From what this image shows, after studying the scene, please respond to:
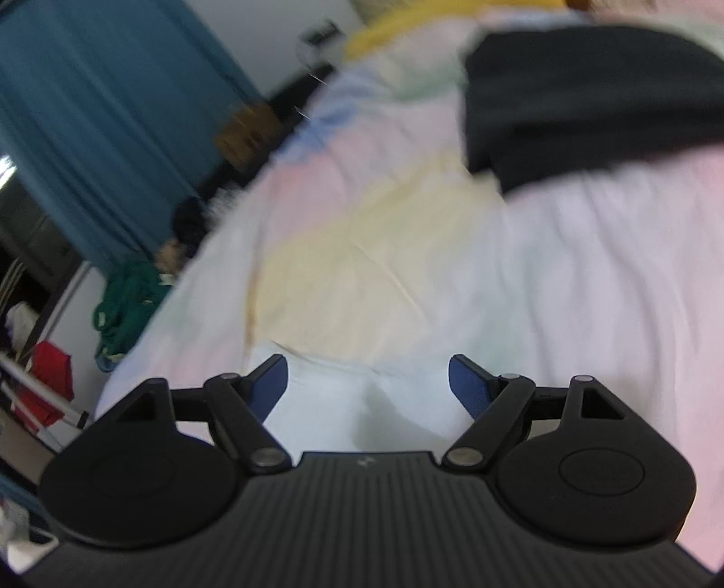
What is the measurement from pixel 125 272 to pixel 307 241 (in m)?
1.252

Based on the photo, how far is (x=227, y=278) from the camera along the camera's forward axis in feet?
1.567

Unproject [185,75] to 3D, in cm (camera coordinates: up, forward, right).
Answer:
(109.4, 133.0, -97.1)

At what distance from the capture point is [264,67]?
1.457m

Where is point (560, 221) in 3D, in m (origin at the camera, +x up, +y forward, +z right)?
(0.052, 0.250, 0.163)

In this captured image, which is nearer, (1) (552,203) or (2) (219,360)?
(1) (552,203)

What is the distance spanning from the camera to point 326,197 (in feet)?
1.628

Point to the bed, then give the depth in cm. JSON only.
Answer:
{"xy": [588, 272], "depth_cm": 20.7}

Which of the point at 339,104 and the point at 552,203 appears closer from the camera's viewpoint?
the point at 552,203

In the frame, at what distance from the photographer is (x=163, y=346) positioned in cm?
45.6

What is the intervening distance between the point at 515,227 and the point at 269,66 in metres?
1.722

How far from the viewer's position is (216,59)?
4.614 ft

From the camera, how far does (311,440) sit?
9.63 inches

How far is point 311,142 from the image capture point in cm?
69.1

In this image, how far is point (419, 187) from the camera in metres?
0.390

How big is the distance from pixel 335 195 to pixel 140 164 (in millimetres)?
1423

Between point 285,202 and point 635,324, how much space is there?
53.1cm

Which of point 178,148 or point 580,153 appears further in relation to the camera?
point 178,148
